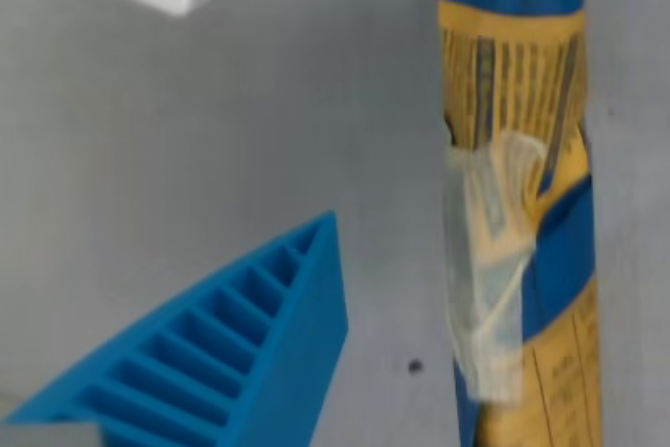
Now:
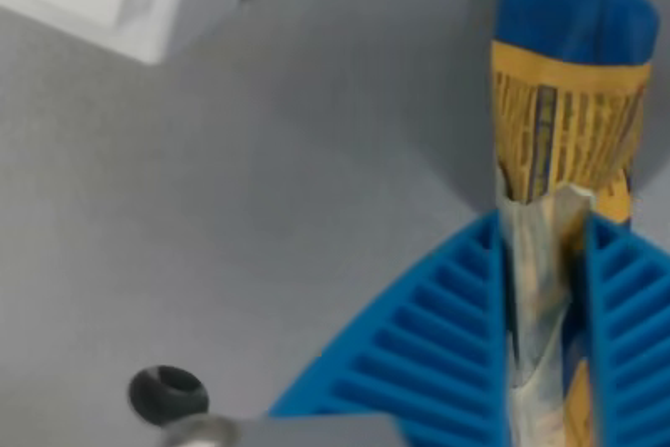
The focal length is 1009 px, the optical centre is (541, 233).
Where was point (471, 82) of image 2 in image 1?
[429, 43]
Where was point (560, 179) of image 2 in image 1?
[503, 127]
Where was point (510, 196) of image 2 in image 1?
[457, 144]
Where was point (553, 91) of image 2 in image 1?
[491, 43]
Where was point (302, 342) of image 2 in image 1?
hidden
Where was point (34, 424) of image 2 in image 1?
[23, 373]
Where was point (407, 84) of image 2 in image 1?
[369, 45]
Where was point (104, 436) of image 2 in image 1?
hidden
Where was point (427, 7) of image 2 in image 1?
out of view
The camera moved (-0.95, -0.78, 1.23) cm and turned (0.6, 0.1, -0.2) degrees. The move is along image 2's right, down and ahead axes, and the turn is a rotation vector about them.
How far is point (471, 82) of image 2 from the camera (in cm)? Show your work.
Same point in image 1: (429, 43)
Lens distortion: small
Corrected for the turn = (429, 43) rotated by (-0.6, -0.1, 0.2) degrees = (428, 53)
Parallax in x = 428 - 471 = -43 px
Pixels from centre = 428 - 541 = -113 px
Depth = (focal length * move right - pixels from centre * move ahead) / parallax = (1009 * (-0.95) - (-113) * 1.23) / (-43) = (-958.55 - (-138.99)) / (-43) = -819.56 / (-43) = 19.1 cm
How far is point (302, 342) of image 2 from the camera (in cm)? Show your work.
Same point in image 1: hidden, so can't triangulate
Depth: about 22.6 cm
